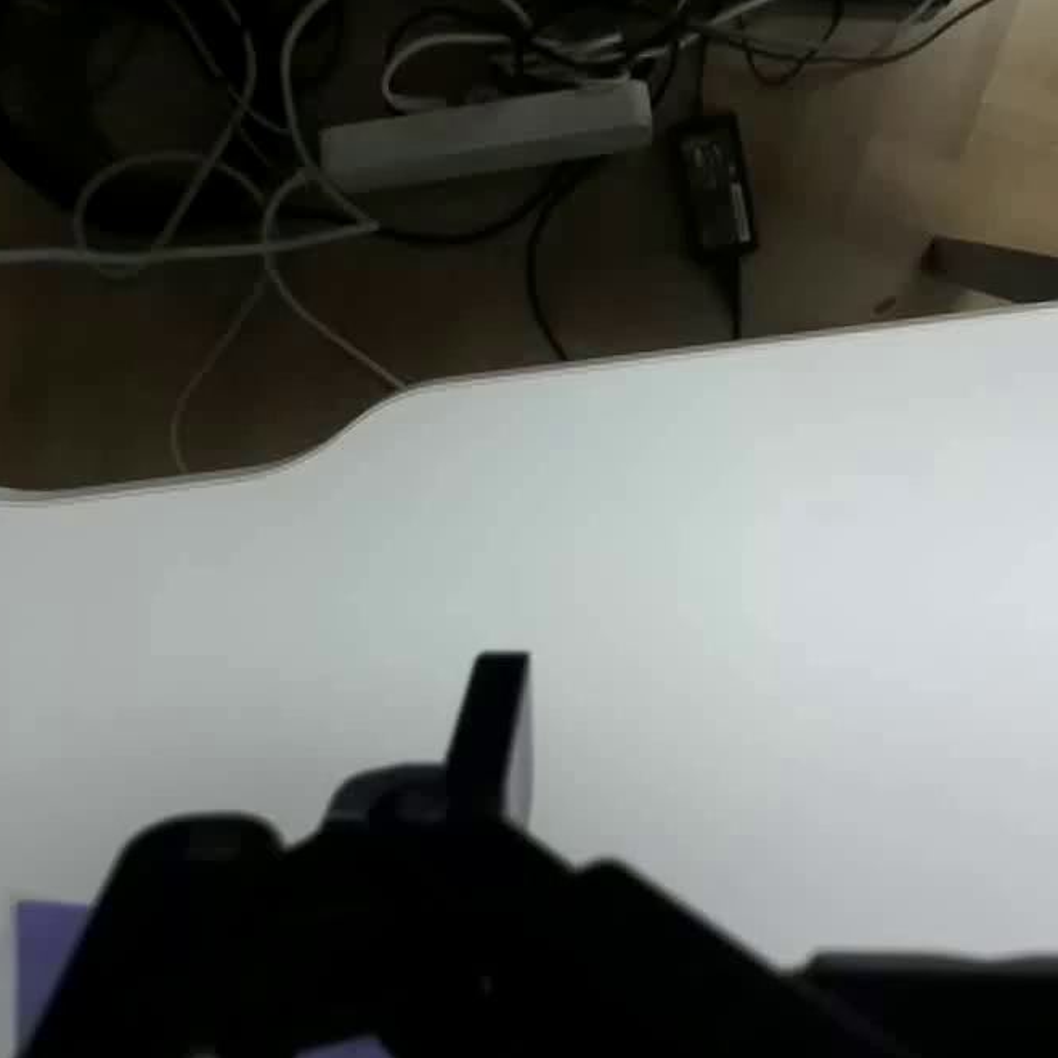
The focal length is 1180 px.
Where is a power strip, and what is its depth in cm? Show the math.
Location: (487, 137)
Edge pixels: (321, 164), (651, 110)
Size in pixels = sqrt((651 - 321)**2 + (164 - 110)**2) = 334 px
Real size ~ 36.1 cm
Distance = focal length * real size / size in pixels = 1180 * 36.1 / 334 = 127.5 cm
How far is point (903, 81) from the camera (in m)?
1.357
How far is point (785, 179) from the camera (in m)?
1.379
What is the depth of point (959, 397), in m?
0.530
